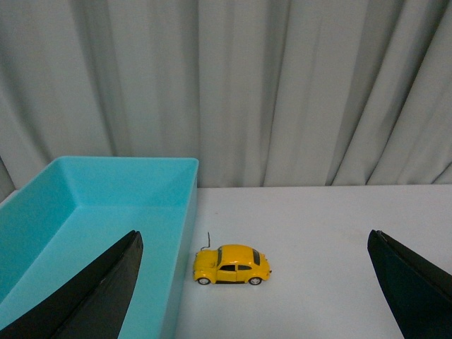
> How far is it from the fingertips to the yellow beetle toy located at (232, 263) in cm?
27.9 cm
> From the fingertips, how far forward (along the gripper axis) is the open teal bin located at (184, 227) in cm?
17.8 cm
> On which side, left or right, of the fingers is the open teal bin located at (184, 227)?
Left
